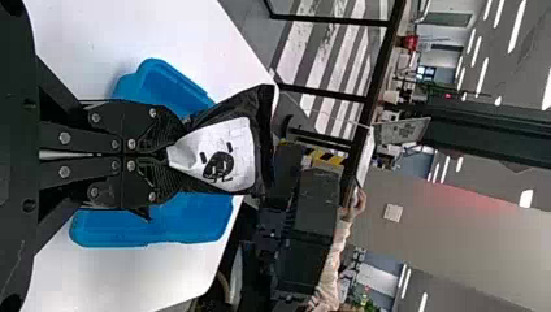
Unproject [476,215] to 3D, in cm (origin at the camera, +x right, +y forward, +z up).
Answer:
(147.7, 205.3, -44.4)

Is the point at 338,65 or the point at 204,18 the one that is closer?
the point at 204,18

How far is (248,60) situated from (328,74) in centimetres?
319.5

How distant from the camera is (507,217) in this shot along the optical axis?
1969 mm

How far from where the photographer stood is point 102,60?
1.152 ft

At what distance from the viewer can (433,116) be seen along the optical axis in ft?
5.578

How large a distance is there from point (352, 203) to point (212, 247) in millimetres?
791

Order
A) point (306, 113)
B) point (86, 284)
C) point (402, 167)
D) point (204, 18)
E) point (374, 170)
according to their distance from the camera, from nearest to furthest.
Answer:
point (86, 284) < point (204, 18) < point (374, 170) < point (306, 113) < point (402, 167)

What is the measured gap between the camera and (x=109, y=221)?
0.372 metres

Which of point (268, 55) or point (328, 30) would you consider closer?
point (268, 55)

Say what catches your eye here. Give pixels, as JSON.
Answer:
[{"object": "rumpled white label", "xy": [228, 152]}]

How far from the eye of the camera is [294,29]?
2.516 m

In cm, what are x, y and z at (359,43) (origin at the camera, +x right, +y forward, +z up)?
(139.6, 468.6, 186.7)

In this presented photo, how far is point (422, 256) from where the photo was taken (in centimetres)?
209.7

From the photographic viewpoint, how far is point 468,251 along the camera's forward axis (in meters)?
1.995

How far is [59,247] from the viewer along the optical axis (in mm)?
361

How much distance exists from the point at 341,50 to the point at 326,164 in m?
2.138

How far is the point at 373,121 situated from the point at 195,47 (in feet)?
3.428
